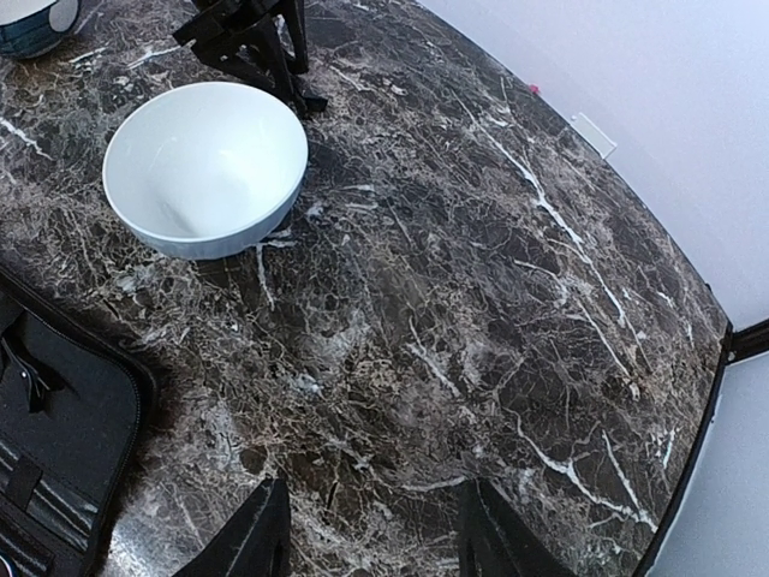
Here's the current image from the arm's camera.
**Question:** what in-plane offset gets the end effector aligned with the white bowl at x=207, y=162 in the wrist cam view
**Answer:** 112 millimeters to the left and 55 millimeters up

**Question:** Depth of the white bowl at x=207, y=162 from the viewer?
**Answer:** 252 millimeters

**Question:** How far ahead of the fingertips, along the gripper's axis, is the black case at x=78, y=397?
**Answer:** 73 millimeters

**Question:** Quick one: lateral offset from the jaws to the black case at x=78, y=397?
**Answer:** 160 millimeters to the left

